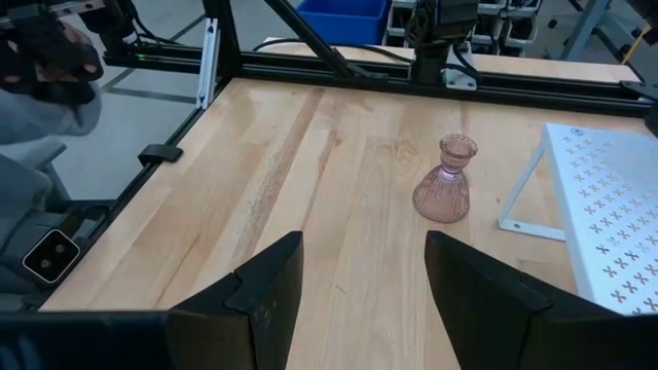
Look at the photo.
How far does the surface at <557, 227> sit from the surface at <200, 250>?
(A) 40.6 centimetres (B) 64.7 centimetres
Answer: A
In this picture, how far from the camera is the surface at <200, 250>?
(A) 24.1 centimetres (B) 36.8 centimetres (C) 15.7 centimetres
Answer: B
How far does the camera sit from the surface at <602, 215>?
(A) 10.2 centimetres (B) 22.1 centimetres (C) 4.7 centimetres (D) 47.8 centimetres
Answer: B
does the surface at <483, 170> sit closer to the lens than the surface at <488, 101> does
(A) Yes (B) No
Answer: A
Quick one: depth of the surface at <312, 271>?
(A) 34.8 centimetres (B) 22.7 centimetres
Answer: A
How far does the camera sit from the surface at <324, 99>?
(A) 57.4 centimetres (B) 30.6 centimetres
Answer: A
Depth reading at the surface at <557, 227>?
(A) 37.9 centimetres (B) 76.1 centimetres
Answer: A
